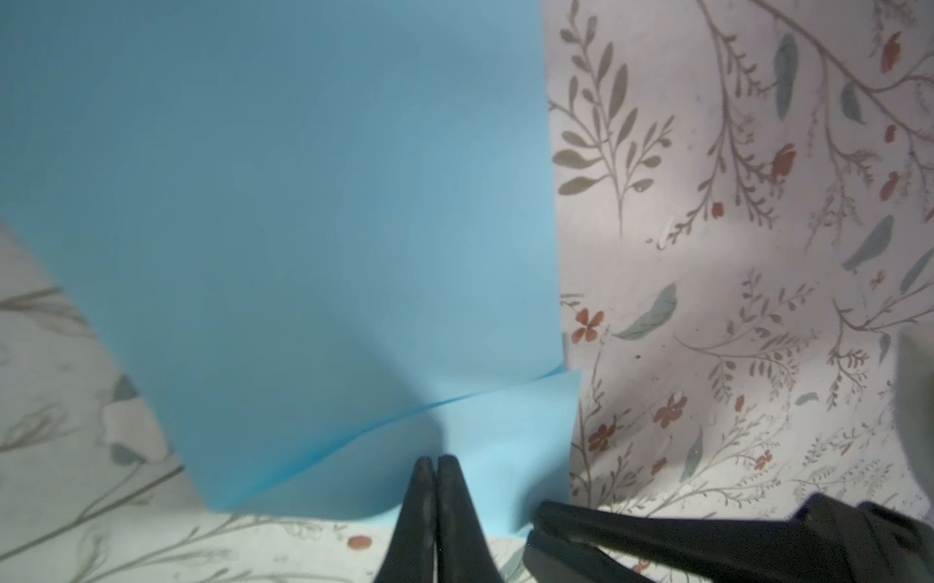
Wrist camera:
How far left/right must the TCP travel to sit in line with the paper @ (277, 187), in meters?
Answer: Estimate: 0.032m left.
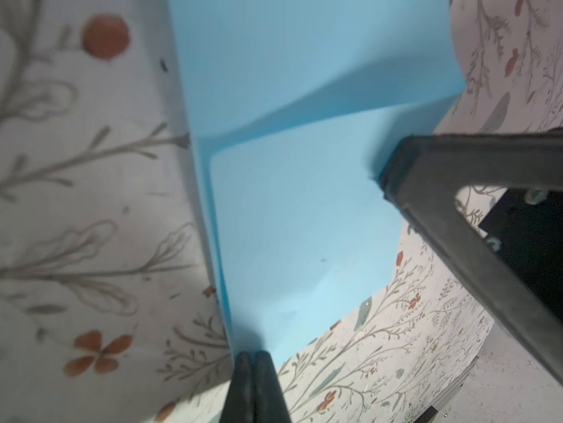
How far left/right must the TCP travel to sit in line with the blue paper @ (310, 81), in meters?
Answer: Estimate: 0.014m right.
